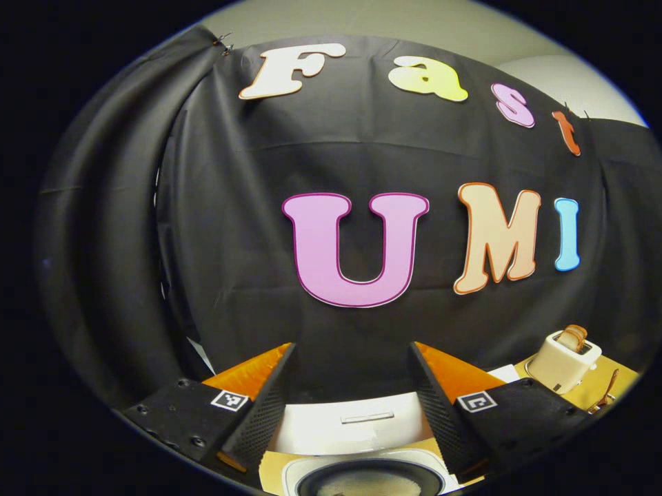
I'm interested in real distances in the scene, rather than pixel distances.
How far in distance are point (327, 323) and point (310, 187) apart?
32.4 cm

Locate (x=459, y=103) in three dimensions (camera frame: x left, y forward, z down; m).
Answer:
(-0.304, 0.365, -0.418)

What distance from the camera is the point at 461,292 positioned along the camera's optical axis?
429 mm

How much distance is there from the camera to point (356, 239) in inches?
17.08

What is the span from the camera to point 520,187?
0.39 m

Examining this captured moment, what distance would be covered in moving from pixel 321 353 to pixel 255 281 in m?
0.24

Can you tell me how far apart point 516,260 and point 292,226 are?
22.22 inches

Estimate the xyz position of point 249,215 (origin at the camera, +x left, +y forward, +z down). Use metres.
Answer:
(0.167, 0.422, -0.075)

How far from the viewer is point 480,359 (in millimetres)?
470

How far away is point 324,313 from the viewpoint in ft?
1.47

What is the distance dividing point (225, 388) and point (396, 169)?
0.45 meters

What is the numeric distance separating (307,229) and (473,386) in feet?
1.32

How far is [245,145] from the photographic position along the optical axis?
0.41 meters

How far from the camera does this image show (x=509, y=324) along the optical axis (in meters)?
0.45

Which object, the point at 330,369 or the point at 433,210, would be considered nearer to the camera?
the point at 433,210

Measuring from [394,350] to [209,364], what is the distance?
45.8 centimetres

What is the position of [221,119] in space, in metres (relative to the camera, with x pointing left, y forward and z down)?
(0.269, 0.387, -0.340)

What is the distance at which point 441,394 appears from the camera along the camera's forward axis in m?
0.07

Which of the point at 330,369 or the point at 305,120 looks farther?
the point at 330,369

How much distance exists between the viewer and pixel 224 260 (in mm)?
400
